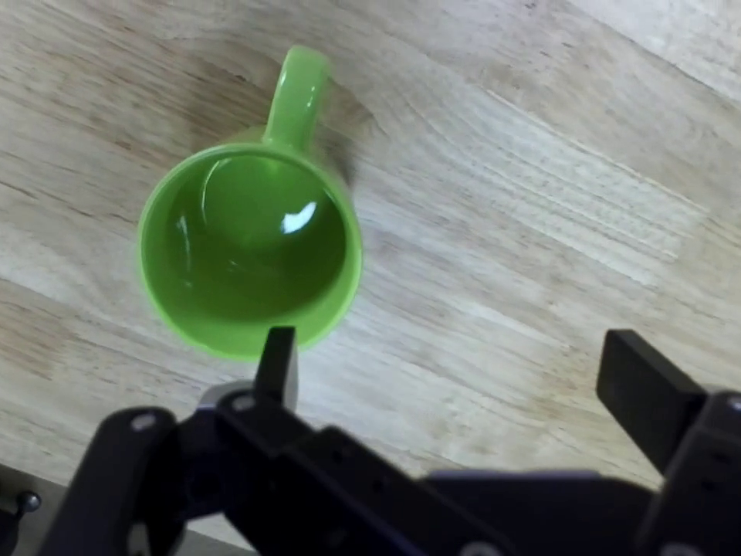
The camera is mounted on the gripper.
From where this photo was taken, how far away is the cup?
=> approximately 0.306 meters
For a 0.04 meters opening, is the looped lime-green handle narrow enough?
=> yep
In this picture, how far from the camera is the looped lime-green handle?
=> approximately 0.213 meters
